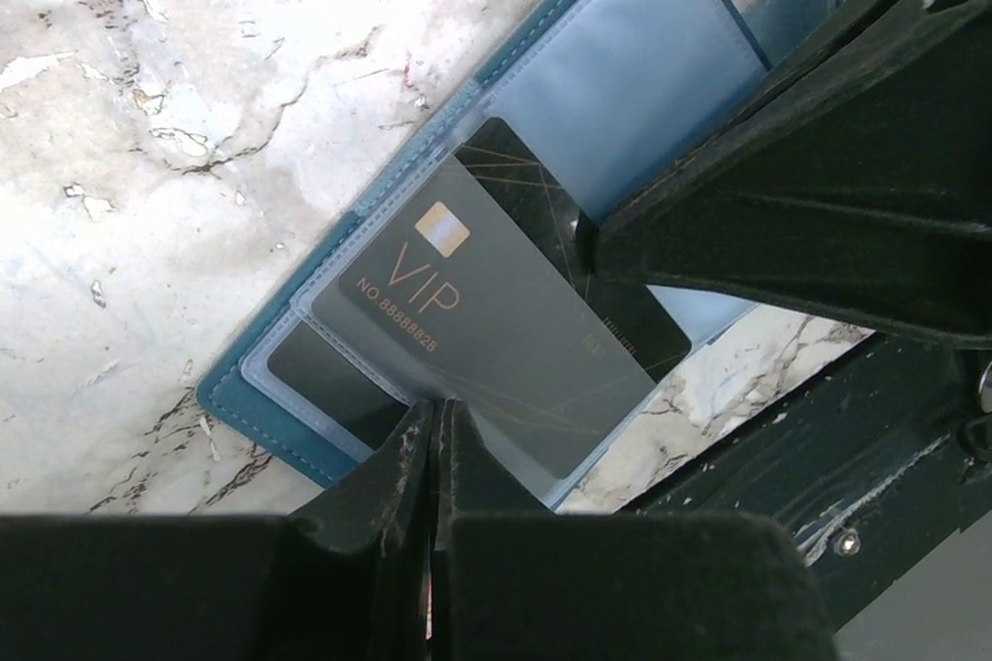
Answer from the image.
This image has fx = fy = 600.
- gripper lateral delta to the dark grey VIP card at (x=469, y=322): 7mm to the right
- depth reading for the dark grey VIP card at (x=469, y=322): 152mm
